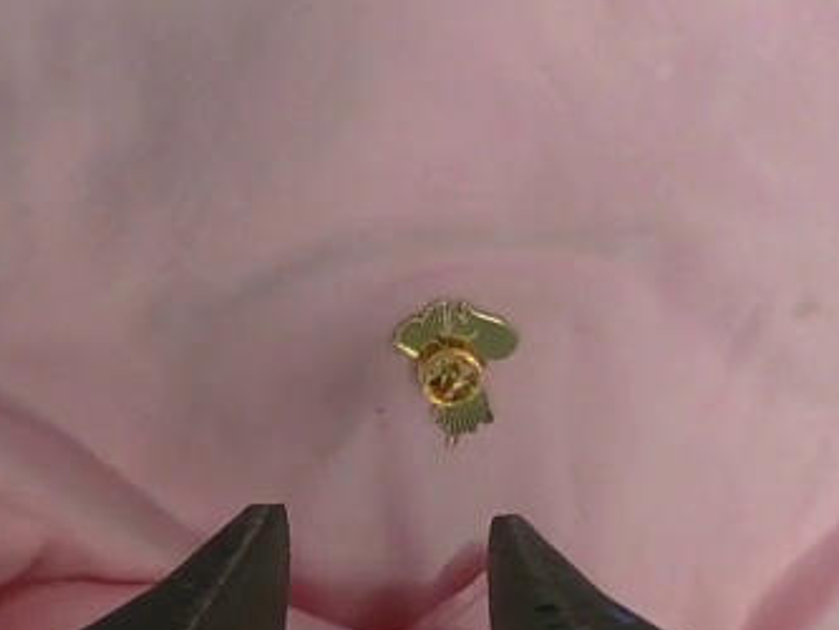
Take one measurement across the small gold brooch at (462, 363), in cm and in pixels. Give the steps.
Real span ≈ 2.0 cm
Opposite edges: (421, 386), (518, 333)
Span in the image = sqrt((518 - 421)^2 + (386 - 333)^2) = 111 px
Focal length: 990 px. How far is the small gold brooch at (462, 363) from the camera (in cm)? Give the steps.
Distance from the camera = focal length * real span / span in the image = 990 * 2.0 / 111 = 17.8 cm
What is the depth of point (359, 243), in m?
0.17
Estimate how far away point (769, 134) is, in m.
0.16
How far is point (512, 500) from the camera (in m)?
0.20
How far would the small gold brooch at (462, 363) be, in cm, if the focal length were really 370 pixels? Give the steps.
Distance from the camera = focal length * real span / span in the image = 370 * 2.0 / 111 = 6.7 cm
